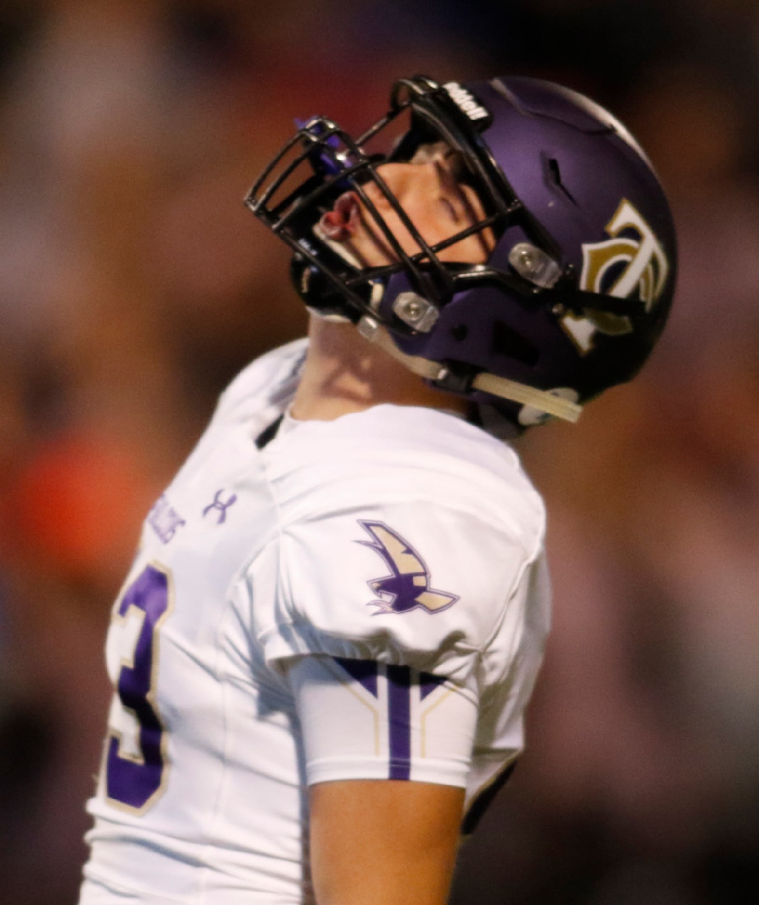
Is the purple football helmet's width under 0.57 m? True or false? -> true
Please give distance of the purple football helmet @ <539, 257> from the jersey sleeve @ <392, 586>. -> 0.33 m
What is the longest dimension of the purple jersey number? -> 0.20 m
